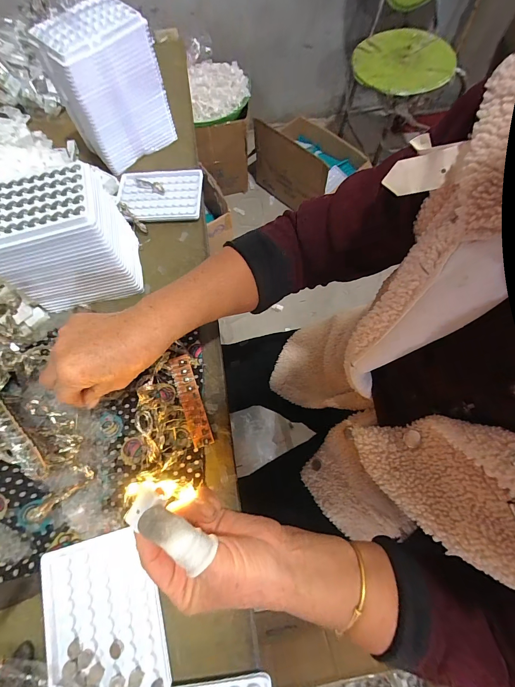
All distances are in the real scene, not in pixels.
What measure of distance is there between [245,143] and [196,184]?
3.145ft

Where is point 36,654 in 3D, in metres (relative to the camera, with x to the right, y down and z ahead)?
(-0.196, 0.277, 0.280)

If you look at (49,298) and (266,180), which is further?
(266,180)

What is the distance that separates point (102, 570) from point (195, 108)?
1354mm

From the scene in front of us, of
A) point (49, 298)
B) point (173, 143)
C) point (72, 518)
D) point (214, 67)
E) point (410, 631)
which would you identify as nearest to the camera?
point (410, 631)

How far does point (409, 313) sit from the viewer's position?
0.238m

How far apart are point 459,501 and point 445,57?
4.730ft

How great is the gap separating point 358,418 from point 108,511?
304 mm

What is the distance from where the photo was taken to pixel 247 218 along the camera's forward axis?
137.6 cm

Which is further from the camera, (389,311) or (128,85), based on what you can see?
(128,85)

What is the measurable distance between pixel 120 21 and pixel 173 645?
2.309 feet

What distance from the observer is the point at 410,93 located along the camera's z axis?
1029 millimetres

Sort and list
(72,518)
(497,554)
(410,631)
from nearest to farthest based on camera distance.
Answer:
(497,554), (410,631), (72,518)

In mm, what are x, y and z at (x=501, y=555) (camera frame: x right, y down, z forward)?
(159, 138, 205)

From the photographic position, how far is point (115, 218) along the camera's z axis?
40.1 centimetres

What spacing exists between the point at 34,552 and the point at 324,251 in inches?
16.88

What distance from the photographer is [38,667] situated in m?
0.270

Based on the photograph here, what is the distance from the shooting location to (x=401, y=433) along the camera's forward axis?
0.299m

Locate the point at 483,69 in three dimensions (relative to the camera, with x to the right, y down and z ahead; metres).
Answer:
(0.928, -1.125, 1.287)

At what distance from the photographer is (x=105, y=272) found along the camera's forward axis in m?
0.384

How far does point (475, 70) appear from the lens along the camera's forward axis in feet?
4.188

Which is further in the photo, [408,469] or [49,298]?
[49,298]

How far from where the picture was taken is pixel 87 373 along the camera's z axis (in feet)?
0.877
